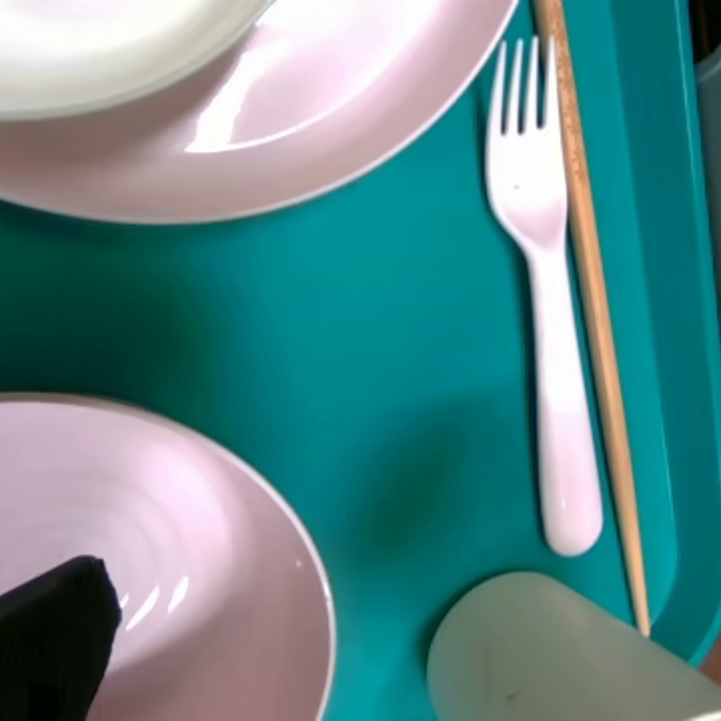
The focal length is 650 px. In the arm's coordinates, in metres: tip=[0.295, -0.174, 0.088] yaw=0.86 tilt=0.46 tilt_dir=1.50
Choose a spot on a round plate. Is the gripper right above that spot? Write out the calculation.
Round plate: pixel (347, 71)
Spot straight below the gripper: (298, 421)
Error right in the image ≈ 0.012 m
Error up in the image ≈ 0.091 m
Image right, in the arm's axes = (cos(yaw), sin(yaw)) = (cos(0.86), sin(0.86)) = (0.652, 0.758)
Image up, in the arm's axes = (-sin(yaw), cos(yaw)) = (-0.758, 0.652)
Move = error right × image right + error up × image up = 0.012 × (0.652, 0.758) + 0.091 × (-0.758, 0.652) = (-0.061, 0.068) m
Goal = tip + move = (0.295, -0.174) + (-0.061, 0.068) = (0.234, -0.106) m
Length of the move = √((-0.061)² + 0.068²) = 0.091 m
Lined up (within 0.02 m)? 0.091 ≥ 0.02, so no
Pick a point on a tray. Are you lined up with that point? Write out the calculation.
Tray: pixel (315, 327)
Spot straight below the gripper: (298, 421)
Error right in the image ≈ 0.006 m
Error up in the image ≈ 0.026 m
Image right, in the arm's axes = (cos(yaw), sin(yaw)) = (cos(0.86), sin(0.86)) = (0.652, 0.758)
Image up, in the arm's axes = (-sin(yaw), cos(yaw)) = (-0.758, 0.652)
Move = error right × image right + error up × image up = 0.006 × (0.652, 0.758) + 0.026 × (-0.758, 0.652) = (-0.016, 0.021) m
Goal = tip + move = (0.295, -0.174) + (-0.016, 0.021) = (0.279, -0.153) m
Length of the move = √((-0.016)² + 0.021²) = 0.026 m
Lined up (within 0.02 m)? 0.026 ≥ 0.02, so no
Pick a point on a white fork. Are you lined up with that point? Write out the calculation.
White fork: pixel (525, 143)
Spot straight below the gripper: (298, 421)
Error right in the image ≈ 0.065 m
Error up in the image ≈ 0.077 m
Image right, in the arm's axes = (cos(yaw), sin(yaw)) = (cos(0.86), sin(0.86)) = (0.652, 0.758)
Image up, in the arm's axes = (-sin(yaw), cos(yaw)) = (-0.758, 0.652)
Move = error right × image right + error up × image up = 0.065 × (0.652, 0.758) + 0.077 × (-0.758, 0.652) = (-0.016, 0.099) m
Goal = tip + move = (0.295, -0.174) + (-0.016, 0.099) = (0.279, -0.075) m
Length of the move = √((-0.016)² + 0.099²) = 0.100 m
Lined up (within 0.02 m)? 0.100 ≥ 0.02, so no
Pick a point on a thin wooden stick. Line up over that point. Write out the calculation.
Thin wooden stick: pixel (627, 517)
Spot straight below the gripper: (298, 421)
Error right in the image ≈ 0.114 m
Error up in the image ≈ -0.044 m
Image right, in the arm's axes = (cos(yaw), sin(yaw)) = (cos(0.86), sin(0.86)) = (0.652, 0.758)
Image up, in the arm's axes = (-sin(yaw), cos(yaw)) = (-0.758, 0.652)
Move = error right × image right + error up × image up = 0.114 × (0.652, 0.758) + (-0.044) × (-0.758, 0.652) = (0.108, 0.058) m
Goal = tip + move = (0.295, -0.174) + (0.108, 0.058) = (0.403, -0.116) m
Length of the move = √(0.108² + 0.058²) = 0.123 m
Already lined up (within 0.02 m)? 0.123 ≥ 0.02, so no
